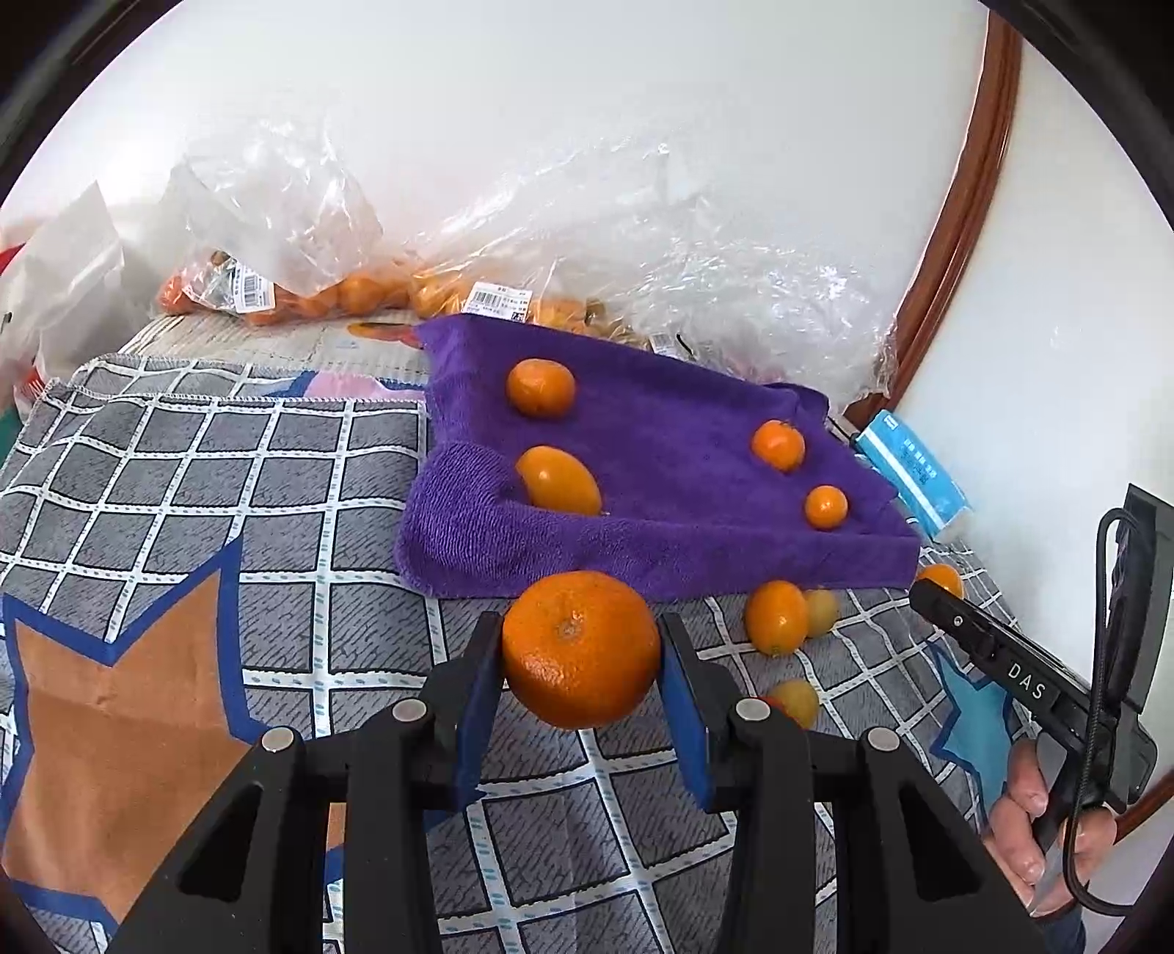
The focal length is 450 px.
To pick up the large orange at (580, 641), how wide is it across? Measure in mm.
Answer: roughly 38 millimetres
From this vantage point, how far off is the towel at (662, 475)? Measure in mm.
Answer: roughly 273 millimetres
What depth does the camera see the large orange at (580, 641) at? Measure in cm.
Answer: roughly 9.9 centimetres
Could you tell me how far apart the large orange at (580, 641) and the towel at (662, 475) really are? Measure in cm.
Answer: roughly 18.8 centimetres
